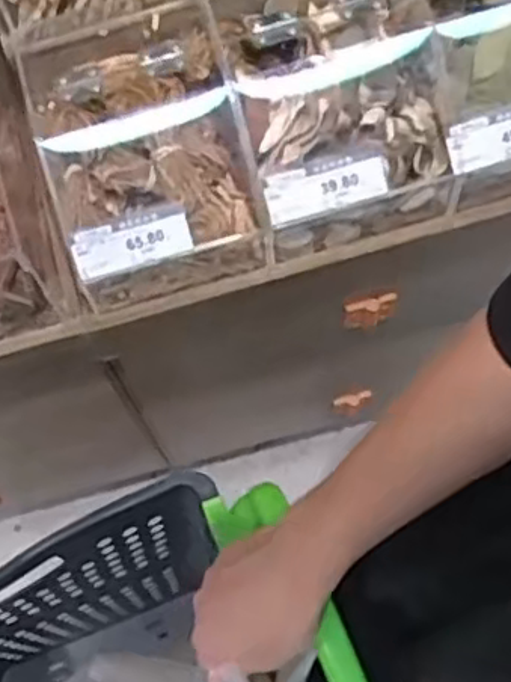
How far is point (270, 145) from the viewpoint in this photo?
2.480 ft

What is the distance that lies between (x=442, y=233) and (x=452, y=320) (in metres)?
0.219

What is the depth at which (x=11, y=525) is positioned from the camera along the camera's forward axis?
1395 millimetres

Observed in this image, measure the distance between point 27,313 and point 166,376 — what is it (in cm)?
24.8

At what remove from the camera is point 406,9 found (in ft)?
2.613

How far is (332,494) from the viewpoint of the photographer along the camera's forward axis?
1.650 ft

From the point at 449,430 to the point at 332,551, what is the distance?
10.9cm

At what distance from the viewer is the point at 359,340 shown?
3.352 feet

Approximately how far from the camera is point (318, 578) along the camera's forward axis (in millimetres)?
510

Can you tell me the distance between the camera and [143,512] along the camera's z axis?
2.763 ft

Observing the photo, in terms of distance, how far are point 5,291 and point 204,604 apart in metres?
0.333

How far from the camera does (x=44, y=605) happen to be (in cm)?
99.2

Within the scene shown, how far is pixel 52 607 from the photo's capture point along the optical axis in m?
1.006

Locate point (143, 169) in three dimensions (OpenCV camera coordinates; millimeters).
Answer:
(-97, -146, 742)

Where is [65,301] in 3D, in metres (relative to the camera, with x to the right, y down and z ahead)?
(-0.177, -0.036, 0.788)

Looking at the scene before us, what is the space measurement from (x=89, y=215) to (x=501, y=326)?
40.4 cm

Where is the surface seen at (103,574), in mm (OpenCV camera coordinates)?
(-179, 274, 983)

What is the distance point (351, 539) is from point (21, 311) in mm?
390
